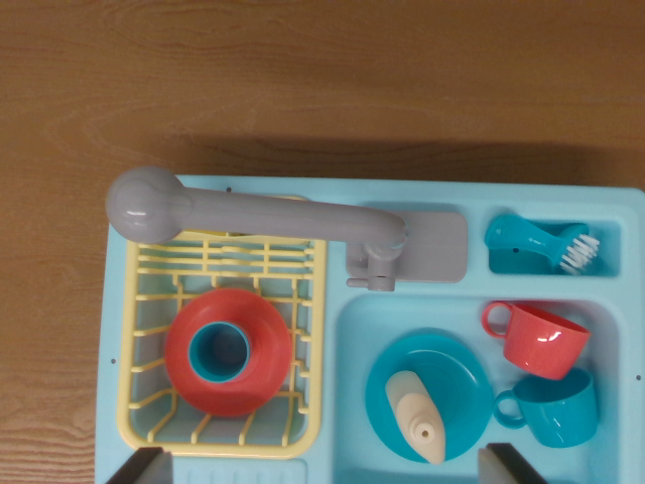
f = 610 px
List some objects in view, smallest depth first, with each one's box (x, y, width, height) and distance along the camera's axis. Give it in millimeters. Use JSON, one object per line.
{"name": "gray toy faucet", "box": [106, 166, 360, 125], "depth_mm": 247}
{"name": "white bottle", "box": [386, 371, 59, 94], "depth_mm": 389}
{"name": "blue cup", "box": [494, 368, 104, 80], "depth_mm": 433}
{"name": "red cup", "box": [482, 302, 109, 78], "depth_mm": 447}
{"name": "blue scrub brush", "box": [485, 214, 115, 61], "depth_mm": 449}
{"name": "blue cup", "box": [188, 322, 62, 61], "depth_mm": 469}
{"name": "yellow dish rack", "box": [117, 232, 210, 227], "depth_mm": 477}
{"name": "red plate", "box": [165, 288, 126, 128], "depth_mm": 481}
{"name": "blue plate", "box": [366, 333, 127, 129], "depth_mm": 486}
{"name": "blue toy sink", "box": [96, 176, 549, 308], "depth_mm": 498}

